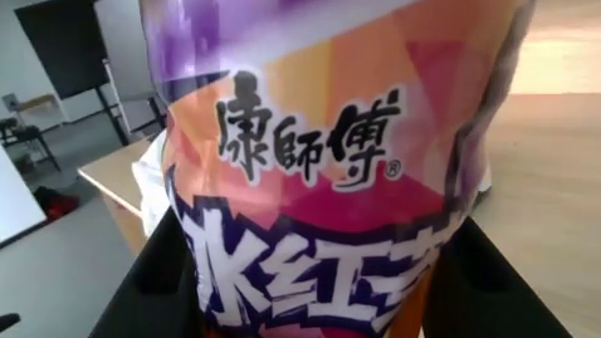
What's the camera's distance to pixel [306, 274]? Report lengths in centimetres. 6.8
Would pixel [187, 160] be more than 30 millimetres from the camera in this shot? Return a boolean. true
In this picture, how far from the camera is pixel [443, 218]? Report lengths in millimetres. 70
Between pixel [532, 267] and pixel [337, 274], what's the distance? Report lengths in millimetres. 317
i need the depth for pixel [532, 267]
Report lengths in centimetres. 32.5
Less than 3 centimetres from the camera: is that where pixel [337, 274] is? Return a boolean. false
